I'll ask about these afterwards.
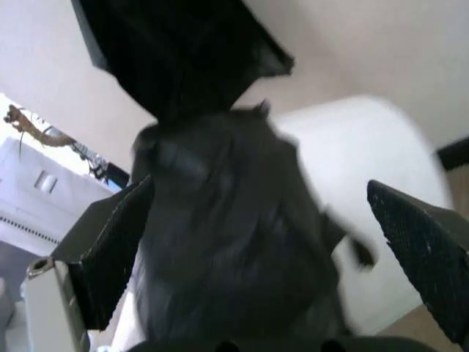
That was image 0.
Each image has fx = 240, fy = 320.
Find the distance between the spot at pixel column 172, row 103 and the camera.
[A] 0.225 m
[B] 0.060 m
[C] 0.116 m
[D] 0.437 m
D

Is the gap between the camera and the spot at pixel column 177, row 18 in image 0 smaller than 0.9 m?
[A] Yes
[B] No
A

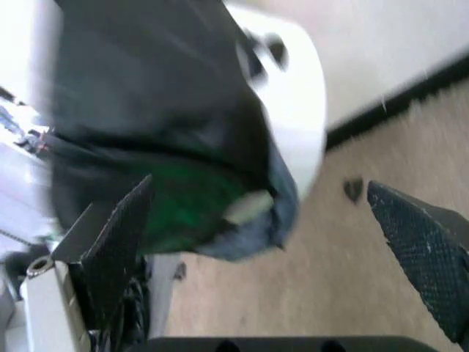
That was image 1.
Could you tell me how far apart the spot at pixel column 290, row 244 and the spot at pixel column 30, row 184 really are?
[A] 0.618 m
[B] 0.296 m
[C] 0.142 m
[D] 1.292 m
D

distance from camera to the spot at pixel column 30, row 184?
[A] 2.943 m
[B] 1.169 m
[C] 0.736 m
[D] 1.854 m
B

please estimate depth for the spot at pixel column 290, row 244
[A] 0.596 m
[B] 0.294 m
A

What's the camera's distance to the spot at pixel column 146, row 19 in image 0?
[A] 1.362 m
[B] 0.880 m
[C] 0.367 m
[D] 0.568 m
C

